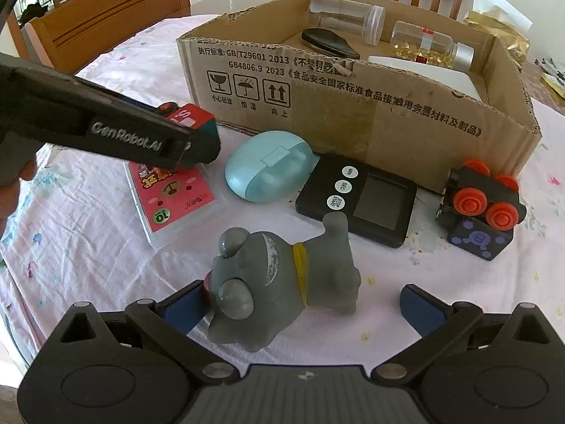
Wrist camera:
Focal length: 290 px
If this photo were rotated 180 degrees, would the pink card pack end up right of centre? Answer in JSON. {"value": "yes"}
Scanning the image like a line of Arabic text, which would you come to first, the train or the black timer? Answer in JSON. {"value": "the black timer"}
If the train stays put and the black timer is nudged so they separate, which way is the black timer nudged, left or right, as the camera sees it? Answer in JSON. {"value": "right"}
Is the list [the pink card pack, the grey toy dog] already sorted by image x from largest to smallest, with x growing rightward? Answer in JSON. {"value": "no"}
